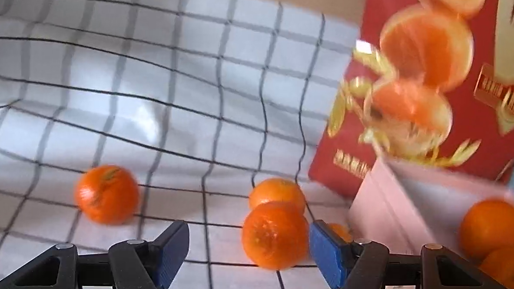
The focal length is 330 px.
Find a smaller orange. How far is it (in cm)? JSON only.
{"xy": [276, 189], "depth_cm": 23.8}
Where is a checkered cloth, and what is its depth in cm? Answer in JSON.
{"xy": [47, 73], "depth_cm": 23.6}
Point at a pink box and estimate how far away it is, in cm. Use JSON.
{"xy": [404, 207], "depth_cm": 19.8}
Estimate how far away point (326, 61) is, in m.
0.33
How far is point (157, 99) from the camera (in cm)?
25.6
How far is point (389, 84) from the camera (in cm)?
26.4
